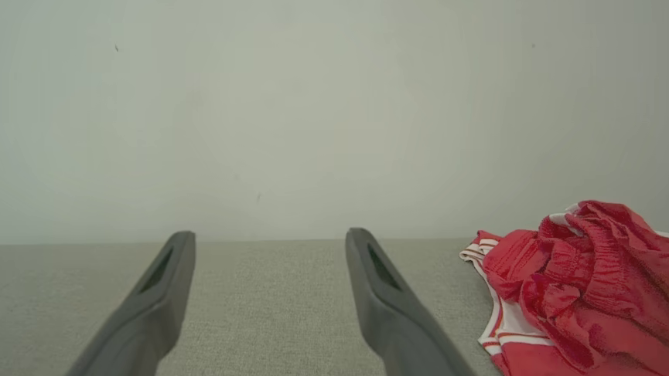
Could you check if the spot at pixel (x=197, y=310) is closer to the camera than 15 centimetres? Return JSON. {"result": false}
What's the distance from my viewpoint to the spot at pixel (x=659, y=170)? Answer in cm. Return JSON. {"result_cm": 58.5}
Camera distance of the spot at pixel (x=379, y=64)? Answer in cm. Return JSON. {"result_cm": 55.2}
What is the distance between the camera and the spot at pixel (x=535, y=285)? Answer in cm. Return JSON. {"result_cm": 31.0}
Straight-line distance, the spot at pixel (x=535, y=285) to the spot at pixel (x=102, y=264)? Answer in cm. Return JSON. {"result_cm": 44.2}
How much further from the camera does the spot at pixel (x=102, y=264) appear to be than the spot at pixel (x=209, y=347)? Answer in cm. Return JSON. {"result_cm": 13.1}
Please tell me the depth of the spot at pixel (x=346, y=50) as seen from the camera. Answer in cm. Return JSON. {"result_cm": 54.6}
